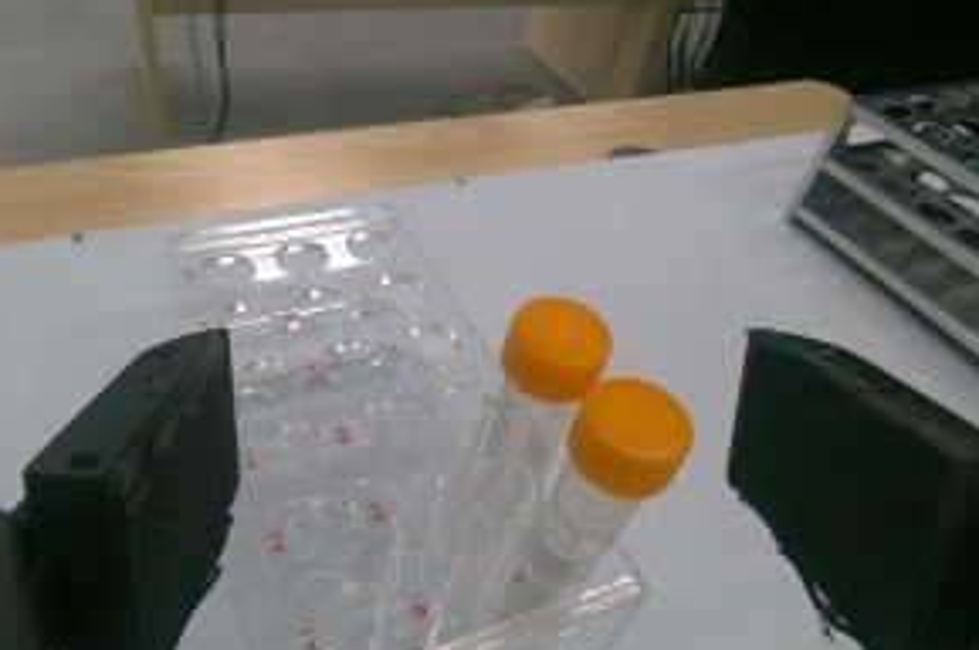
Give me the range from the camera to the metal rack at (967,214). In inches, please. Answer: Depth: 14 inches.
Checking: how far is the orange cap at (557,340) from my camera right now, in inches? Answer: It's 6 inches away.
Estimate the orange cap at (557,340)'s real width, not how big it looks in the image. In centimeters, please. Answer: Close to 2 centimeters.
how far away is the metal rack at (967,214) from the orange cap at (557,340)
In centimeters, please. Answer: My estimate is 32 centimeters.
